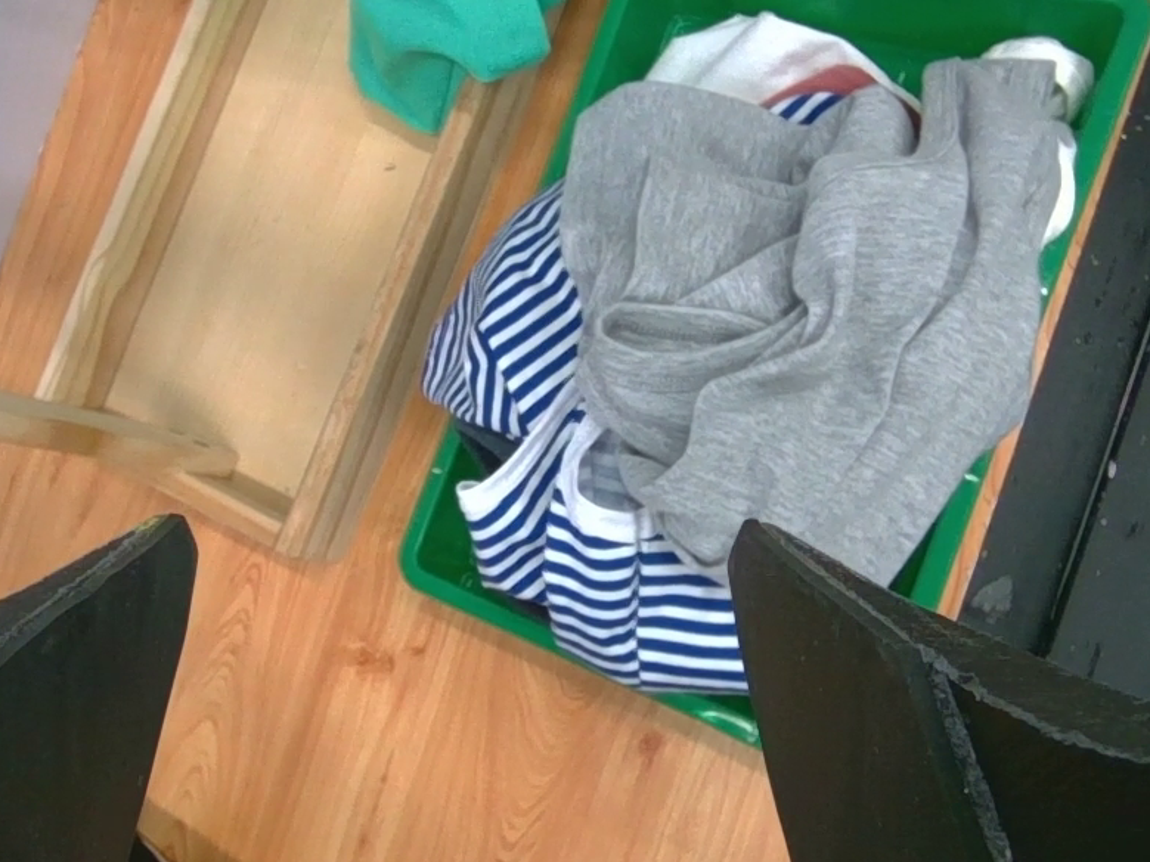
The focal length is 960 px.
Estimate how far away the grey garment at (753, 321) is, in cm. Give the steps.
Physical span: about 16.2 cm
Edge pixels: (585, 321), (1038, 321)
Span in the image = 1038 - 585 = 453 px
Distance from the camera = focal length * physical span / span in the image = 960 * 16.2 / 453 = 34.3 cm
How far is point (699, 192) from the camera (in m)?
0.376
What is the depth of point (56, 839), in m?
0.100
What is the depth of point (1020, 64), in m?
0.418
